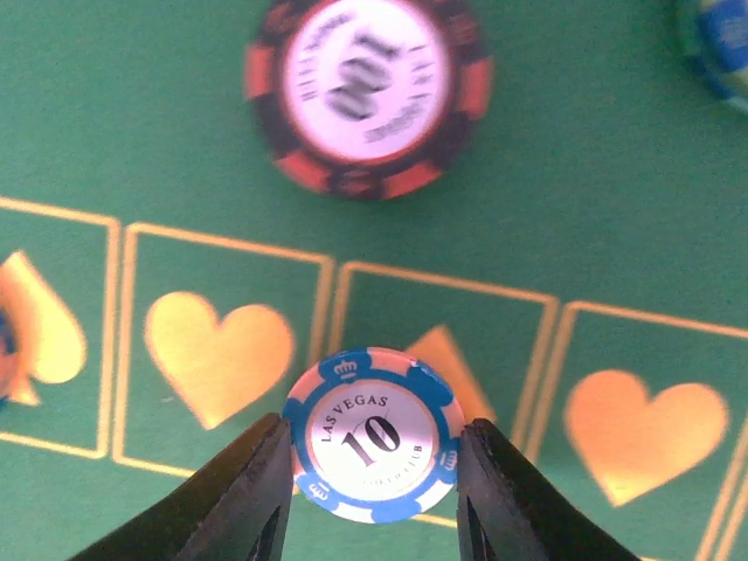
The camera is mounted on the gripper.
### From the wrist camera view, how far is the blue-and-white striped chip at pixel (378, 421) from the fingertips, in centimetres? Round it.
1 cm

